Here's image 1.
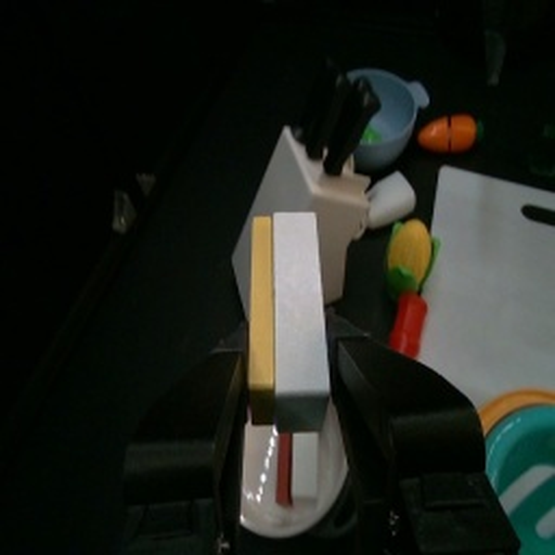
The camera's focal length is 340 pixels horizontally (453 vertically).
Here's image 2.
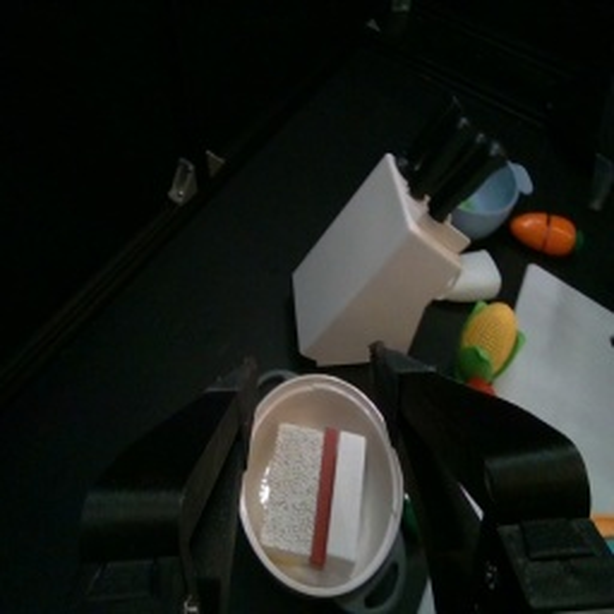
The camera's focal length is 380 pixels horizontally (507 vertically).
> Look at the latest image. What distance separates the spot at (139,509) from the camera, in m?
It's roughly 0.070m from the lens.
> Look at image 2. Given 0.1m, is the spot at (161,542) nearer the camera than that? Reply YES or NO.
YES.
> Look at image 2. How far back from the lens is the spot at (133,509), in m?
The spot at (133,509) sits about 0.070m away.
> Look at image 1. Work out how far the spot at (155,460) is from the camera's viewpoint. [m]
Depth: 0.070m.
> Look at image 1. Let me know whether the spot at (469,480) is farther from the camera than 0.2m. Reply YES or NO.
NO.
